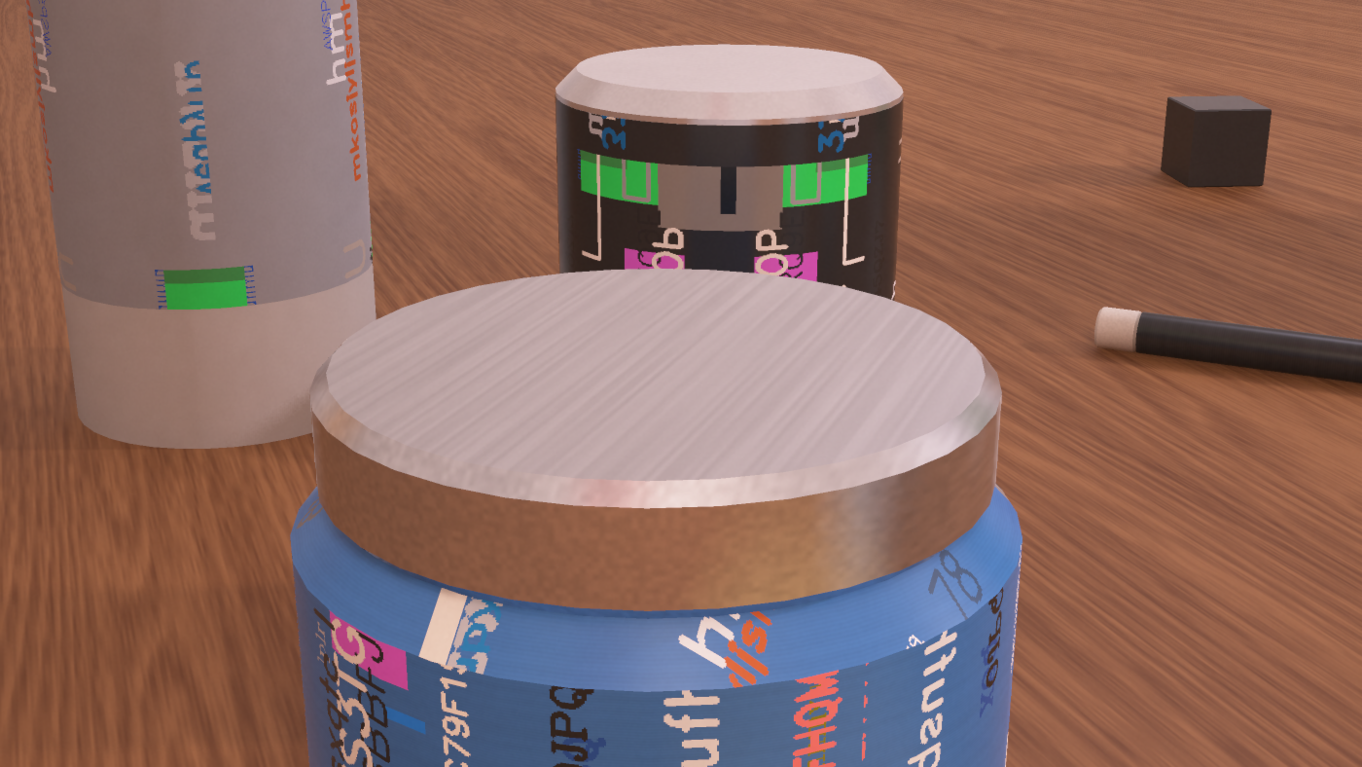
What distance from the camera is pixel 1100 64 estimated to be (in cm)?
111.1

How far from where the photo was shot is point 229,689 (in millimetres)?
343

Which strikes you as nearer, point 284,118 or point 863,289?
point 863,289

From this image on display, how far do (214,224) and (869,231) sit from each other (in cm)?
20.9

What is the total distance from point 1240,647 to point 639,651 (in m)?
0.23

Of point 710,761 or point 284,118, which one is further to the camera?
point 284,118

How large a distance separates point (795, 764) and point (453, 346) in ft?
0.22

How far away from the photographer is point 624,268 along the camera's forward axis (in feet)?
1.01

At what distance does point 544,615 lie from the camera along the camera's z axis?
0.559ft

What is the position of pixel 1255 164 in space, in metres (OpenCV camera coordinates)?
(0.261, -0.100, 0.770)

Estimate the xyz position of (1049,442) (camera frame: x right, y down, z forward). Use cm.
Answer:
(10.2, 1.6, 47.2)

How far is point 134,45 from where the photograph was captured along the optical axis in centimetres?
43.0

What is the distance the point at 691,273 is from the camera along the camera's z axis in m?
0.23

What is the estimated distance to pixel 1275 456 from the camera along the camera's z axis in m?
0.46

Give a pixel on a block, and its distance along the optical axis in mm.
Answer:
(1215, 141), 765 mm

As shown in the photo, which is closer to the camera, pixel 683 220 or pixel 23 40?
pixel 683 220

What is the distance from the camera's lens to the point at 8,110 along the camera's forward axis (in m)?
0.95

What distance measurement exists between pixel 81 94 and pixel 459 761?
0.32 meters
